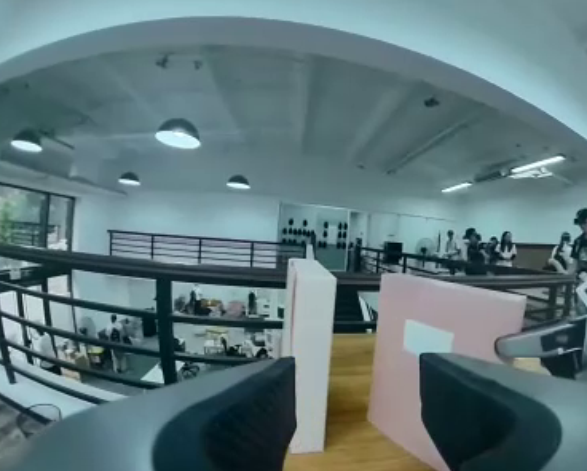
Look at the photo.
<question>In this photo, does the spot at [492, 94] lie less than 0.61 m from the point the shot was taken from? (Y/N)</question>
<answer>N</answer>
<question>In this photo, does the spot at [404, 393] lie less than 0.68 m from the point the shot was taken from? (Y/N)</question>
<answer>Y</answer>
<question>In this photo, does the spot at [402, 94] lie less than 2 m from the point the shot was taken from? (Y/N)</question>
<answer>N</answer>
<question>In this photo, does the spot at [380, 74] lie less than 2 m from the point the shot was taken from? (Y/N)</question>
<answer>N</answer>
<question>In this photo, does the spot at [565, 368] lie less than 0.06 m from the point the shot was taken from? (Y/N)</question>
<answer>N</answer>
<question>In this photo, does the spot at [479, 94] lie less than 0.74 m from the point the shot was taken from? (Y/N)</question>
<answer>N</answer>
